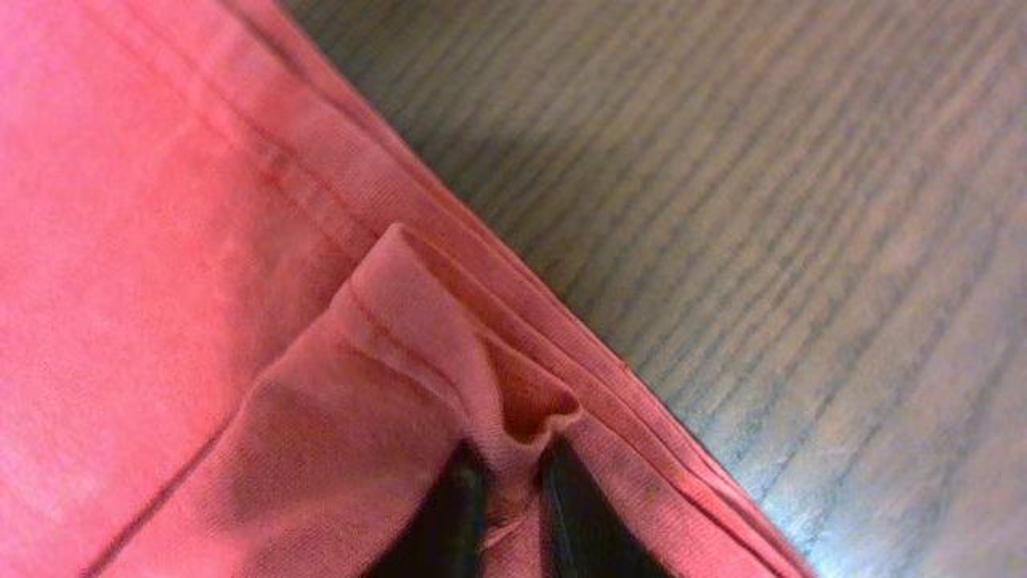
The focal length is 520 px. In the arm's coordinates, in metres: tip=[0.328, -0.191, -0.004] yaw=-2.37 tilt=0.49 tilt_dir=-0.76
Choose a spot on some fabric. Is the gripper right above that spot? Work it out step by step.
Fabric: at (280, 326)
Going straight down, the gripper lands at: (508, 474)
Error right in the image ≈ -0.045 m
Error up in the image ≈ 0.028 m
Image right, in the arm's axes = (cos(yaw), sin(yaw)) = (cos(-2.37), sin(-2.37)) = (-0.717, -0.697)
Image up, in the arm's axes = (-sin(yaw), cos(yaw)) = (0.697, -0.717)
Move = error right * image right + error up * image up = -0.045 * (-0.717, -0.697) + 0.028 * (0.697, -0.717) = (0.052, 0.011) m
Goal = tip + move = (0.328, -0.191) + (0.052, 0.011) = (0.380, -0.180) m
Distance to move = sqrt(0.052^2 + 0.011^2) = 0.053 m
Lined up (within 0.02 m)? 0.053 >= 0.02, so no
